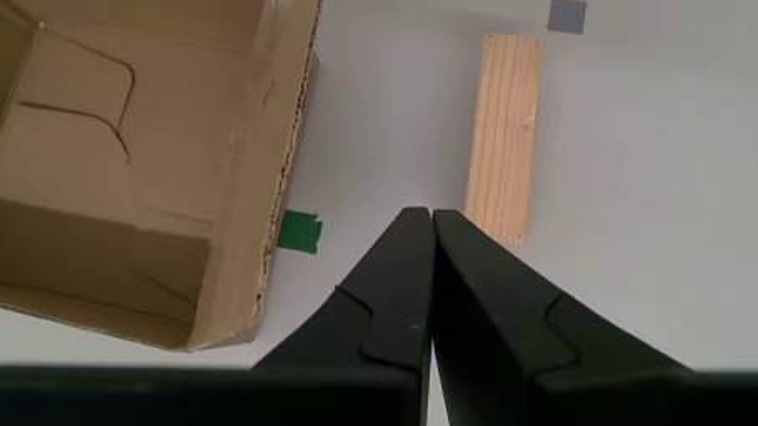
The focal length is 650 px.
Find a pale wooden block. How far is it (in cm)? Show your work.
Location: (507, 137)
Endpoints: (472, 135), (535, 143)
Size in pixels = sqrt((535 - 472)**2 + (143 - 135)**2) = 64 px
Real size ~ 3.6 cm
Depth = focal length * real size / size in pixels = 650 * 3.6 / 64 = 36.6 cm
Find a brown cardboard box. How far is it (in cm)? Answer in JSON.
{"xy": [80, 167], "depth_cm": 45.9}
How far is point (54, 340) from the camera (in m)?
0.44
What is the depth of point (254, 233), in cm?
28.2
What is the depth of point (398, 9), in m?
0.48
